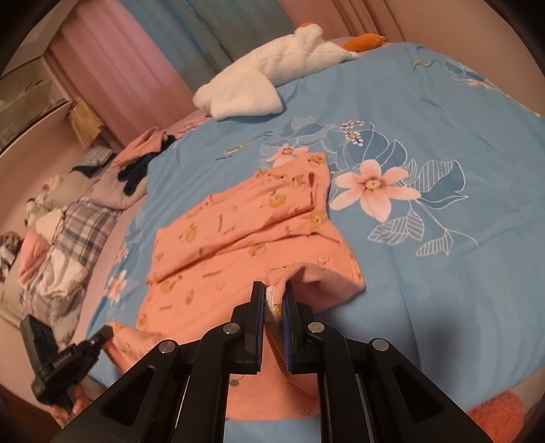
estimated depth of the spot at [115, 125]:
48.0 inches.
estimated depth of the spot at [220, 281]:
10.2 inches.
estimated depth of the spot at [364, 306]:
6.2 inches.
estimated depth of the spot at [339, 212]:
9.3 inches.
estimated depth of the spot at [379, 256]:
7.0 inches.
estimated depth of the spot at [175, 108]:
49.0 inches.
